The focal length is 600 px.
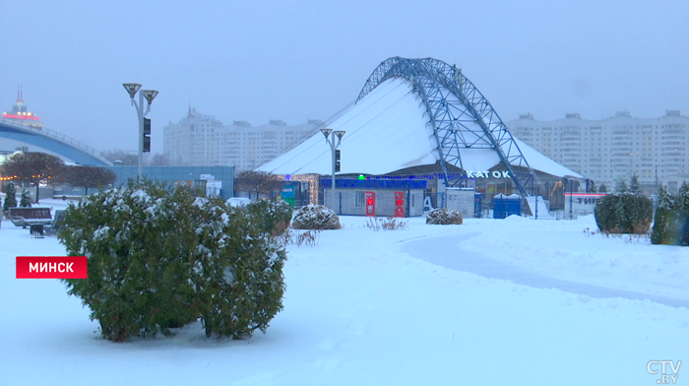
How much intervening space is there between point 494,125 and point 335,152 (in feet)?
133

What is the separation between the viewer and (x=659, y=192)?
19.7 m

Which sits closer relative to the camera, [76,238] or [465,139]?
[76,238]

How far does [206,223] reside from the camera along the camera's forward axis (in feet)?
23.4

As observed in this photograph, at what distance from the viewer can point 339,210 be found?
140 ft

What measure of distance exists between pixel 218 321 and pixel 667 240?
15638 mm

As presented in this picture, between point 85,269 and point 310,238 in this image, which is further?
point 310,238

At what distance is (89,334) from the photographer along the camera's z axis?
7.42 m

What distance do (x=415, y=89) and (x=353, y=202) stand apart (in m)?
31.1

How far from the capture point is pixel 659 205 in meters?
19.1

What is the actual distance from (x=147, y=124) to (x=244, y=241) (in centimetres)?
1268

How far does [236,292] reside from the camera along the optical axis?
6.77 m

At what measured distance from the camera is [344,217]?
39094 mm

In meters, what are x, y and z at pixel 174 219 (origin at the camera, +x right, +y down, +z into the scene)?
(-1.96, 0.30, 6.98)

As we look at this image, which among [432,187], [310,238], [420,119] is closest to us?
[310,238]

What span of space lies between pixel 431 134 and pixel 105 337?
5653 cm

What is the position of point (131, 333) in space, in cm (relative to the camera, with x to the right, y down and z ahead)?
(-250, 164, 709)

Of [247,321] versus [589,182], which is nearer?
[247,321]

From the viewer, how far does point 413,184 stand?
41.6 meters

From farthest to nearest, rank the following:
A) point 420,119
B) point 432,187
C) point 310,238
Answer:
point 420,119
point 432,187
point 310,238

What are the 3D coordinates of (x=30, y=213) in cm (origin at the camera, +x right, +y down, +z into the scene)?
(-1352, 87, 2598)

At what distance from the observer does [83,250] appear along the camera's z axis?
6727mm

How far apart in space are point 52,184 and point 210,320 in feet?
188
